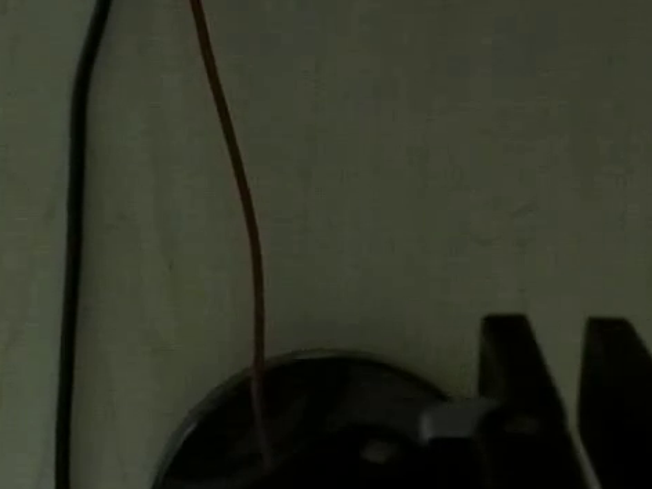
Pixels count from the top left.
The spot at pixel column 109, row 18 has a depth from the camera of 33 cm.
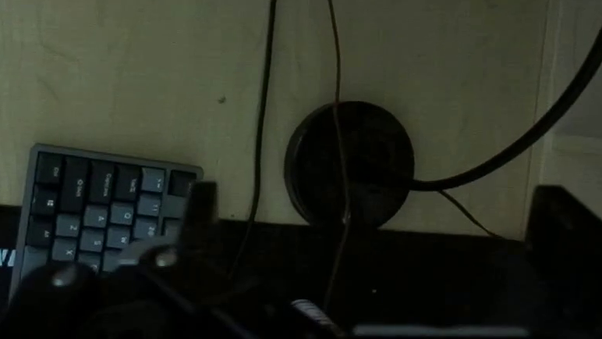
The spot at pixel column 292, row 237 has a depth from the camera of 52 cm.
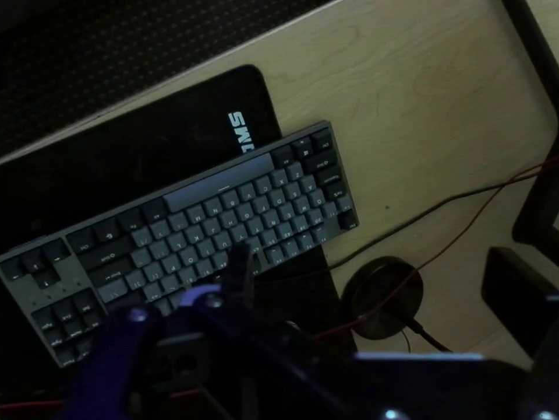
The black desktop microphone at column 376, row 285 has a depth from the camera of 57 cm.
